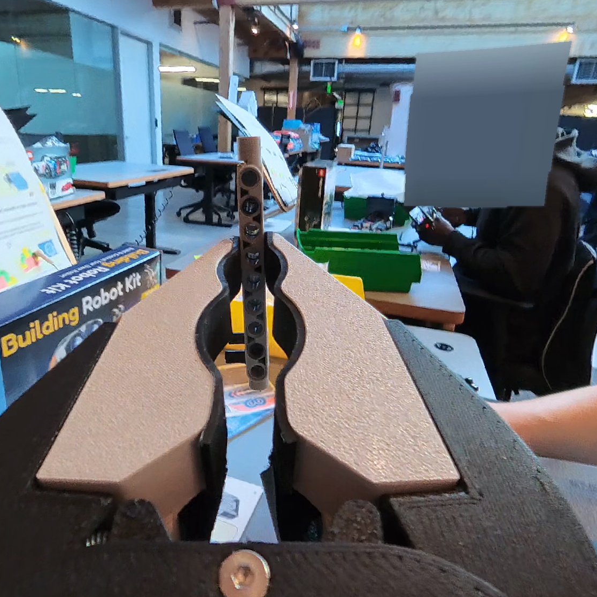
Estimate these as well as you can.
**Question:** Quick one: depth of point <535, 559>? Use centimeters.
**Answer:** Maybe 6.0 cm.

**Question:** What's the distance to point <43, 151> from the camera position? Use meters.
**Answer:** 1.993 m or so.

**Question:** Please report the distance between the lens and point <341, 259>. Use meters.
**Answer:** Point <341, 259> sits about 1.034 m away.

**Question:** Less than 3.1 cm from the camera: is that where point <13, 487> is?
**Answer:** no

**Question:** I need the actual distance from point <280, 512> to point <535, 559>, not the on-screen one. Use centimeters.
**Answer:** 40.3 cm or so.

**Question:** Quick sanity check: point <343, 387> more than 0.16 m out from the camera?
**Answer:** no

